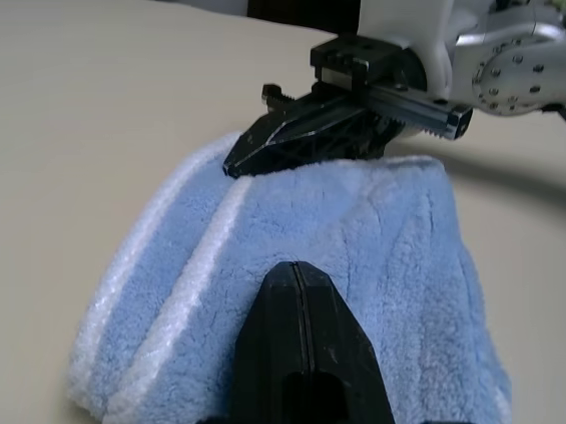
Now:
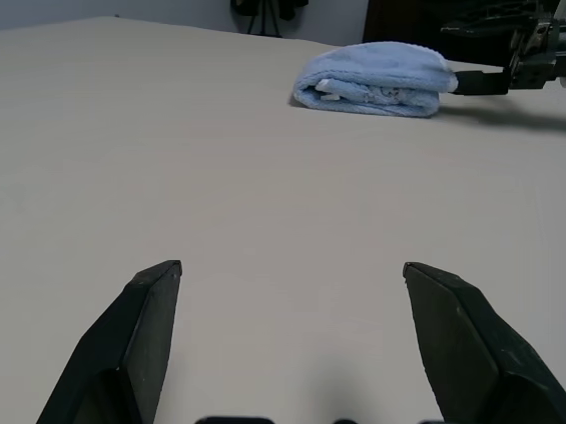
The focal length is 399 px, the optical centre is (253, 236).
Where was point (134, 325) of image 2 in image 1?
on the gripper
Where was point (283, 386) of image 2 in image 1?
out of view
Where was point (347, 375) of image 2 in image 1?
out of view
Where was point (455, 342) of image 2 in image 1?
on the gripper
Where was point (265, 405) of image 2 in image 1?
out of view
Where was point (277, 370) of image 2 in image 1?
out of view
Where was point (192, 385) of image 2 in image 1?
out of view
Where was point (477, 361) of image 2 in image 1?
on the gripper
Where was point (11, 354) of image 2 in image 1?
out of view
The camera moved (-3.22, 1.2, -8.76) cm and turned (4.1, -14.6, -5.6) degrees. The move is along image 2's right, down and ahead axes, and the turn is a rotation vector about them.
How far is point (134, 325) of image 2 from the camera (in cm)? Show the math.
Same point in image 1: it moves with the camera, so can't triangulate
Depth by eye ≈ 8.2 cm
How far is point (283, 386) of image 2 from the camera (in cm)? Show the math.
Same point in image 1: out of view, so can't triangulate
Depth by eye ≈ 17.9 cm
